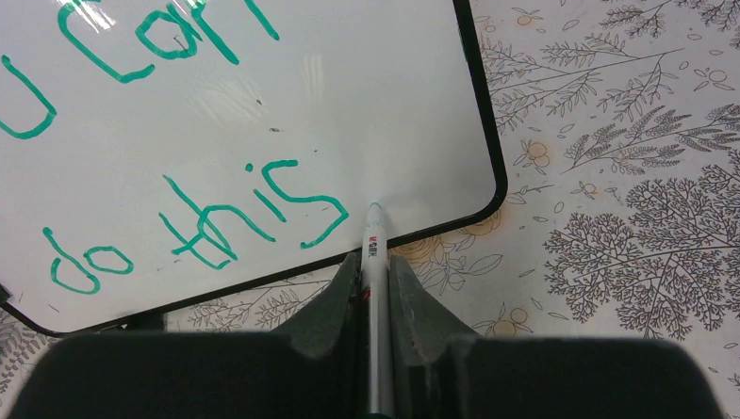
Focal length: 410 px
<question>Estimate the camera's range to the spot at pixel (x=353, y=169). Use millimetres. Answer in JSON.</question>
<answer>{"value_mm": 189}</answer>
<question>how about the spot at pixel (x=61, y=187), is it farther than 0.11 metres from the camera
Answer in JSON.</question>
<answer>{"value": true}</answer>
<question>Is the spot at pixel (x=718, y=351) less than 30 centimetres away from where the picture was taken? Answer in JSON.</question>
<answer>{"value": true}</answer>
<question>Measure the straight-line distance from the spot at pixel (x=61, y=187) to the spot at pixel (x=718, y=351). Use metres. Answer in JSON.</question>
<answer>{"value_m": 0.321}</answer>
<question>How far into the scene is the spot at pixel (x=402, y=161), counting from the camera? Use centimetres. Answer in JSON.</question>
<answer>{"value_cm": 18.7}</answer>
